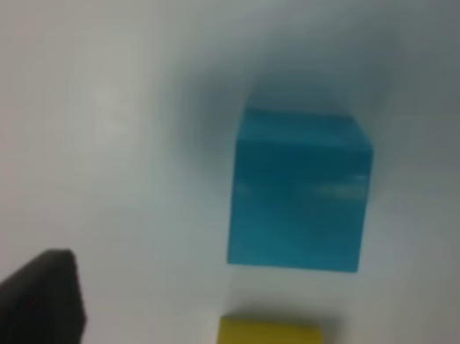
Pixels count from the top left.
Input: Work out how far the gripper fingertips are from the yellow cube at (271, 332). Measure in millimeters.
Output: 96mm
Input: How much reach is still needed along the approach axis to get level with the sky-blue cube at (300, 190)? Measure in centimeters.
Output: 4cm
